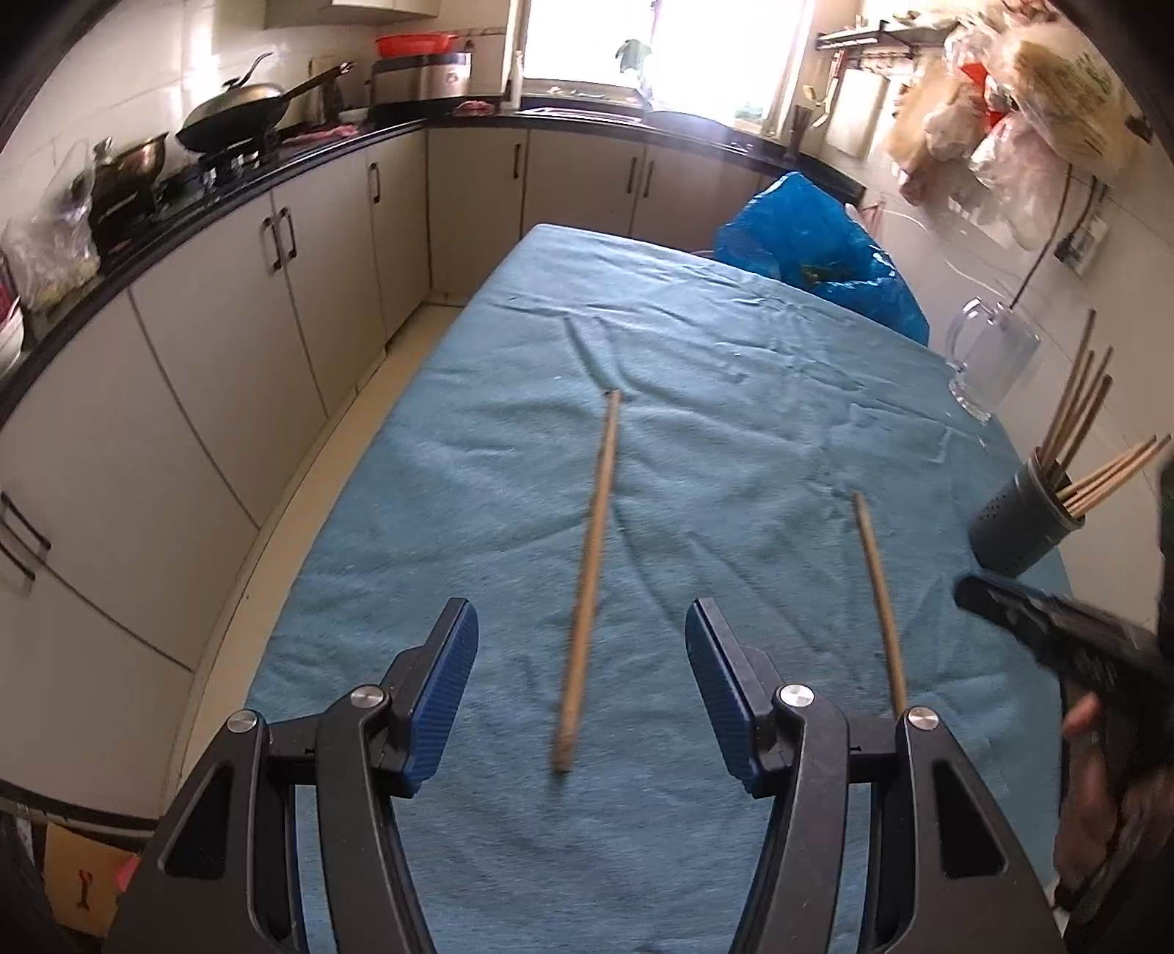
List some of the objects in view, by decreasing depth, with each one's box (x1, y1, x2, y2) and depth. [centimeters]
- blue plastic bag: [715, 172, 929, 346], 66.7 cm
- wooden chopstick: [853, 492, 908, 717], 22.3 cm

